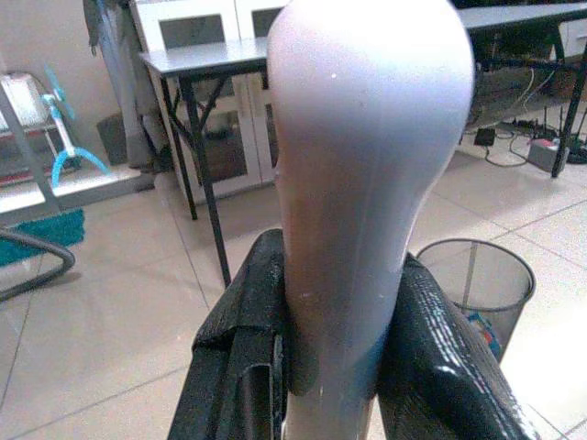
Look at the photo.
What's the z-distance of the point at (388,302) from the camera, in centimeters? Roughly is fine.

6 centimeters

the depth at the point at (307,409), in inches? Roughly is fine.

3 inches

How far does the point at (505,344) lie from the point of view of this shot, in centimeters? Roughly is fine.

80 centimeters

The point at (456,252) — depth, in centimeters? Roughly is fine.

86 centimeters

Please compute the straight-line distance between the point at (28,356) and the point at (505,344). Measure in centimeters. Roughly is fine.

115 centimeters

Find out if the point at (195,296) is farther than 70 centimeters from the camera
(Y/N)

Y

